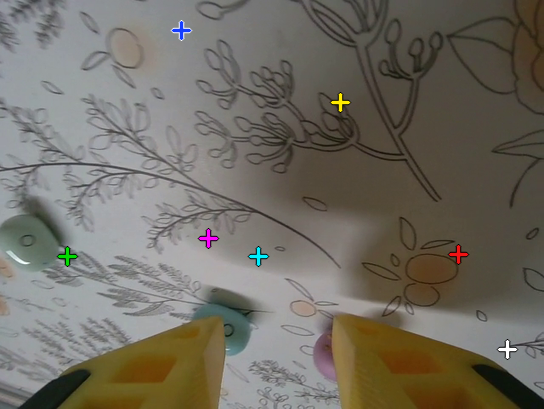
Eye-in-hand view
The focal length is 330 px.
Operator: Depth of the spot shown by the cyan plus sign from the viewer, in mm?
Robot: roughly 102 millimeters
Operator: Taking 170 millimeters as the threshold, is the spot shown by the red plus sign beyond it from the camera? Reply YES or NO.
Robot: NO
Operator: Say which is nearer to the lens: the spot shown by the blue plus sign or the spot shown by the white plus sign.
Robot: the spot shown by the blue plus sign
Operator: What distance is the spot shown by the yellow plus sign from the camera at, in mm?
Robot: roughly 71 millimeters
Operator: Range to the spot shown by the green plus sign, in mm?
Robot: roughly 130 millimeters
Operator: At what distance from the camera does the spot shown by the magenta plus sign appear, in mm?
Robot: roughly 104 millimeters
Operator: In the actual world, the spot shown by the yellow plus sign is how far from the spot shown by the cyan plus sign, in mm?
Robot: roughly 52 millimeters
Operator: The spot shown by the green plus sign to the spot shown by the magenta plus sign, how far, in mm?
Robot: roughly 68 millimeters
